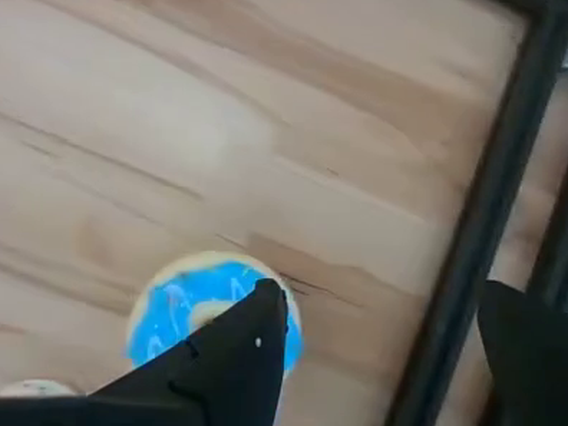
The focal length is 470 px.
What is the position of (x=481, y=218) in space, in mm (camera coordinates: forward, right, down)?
(249, 109, 3)

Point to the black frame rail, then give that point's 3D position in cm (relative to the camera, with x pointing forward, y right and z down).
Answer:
[482, 230], at (24.7, 11.0, 0.9)

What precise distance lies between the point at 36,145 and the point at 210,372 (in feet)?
0.727

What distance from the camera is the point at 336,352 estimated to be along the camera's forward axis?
25.2cm

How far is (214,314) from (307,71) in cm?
13.8

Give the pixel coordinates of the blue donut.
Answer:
(214, 316)

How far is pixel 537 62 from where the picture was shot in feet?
0.833

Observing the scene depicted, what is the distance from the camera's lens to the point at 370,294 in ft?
0.835

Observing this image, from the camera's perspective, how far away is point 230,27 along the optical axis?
25.7 cm

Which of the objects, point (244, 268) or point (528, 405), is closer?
point (528, 405)

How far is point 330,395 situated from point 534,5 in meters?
0.252

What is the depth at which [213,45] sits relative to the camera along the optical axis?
25.6cm

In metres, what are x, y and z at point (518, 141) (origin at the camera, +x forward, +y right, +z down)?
(0.248, 0.131, -0.040)

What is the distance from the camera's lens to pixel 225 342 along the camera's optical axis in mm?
76

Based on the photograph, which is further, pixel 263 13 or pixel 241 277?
pixel 263 13

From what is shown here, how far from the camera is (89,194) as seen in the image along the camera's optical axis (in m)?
0.250

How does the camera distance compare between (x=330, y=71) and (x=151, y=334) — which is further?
(x=330, y=71)

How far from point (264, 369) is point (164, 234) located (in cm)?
17.6

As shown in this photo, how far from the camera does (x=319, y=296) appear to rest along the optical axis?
0.253m
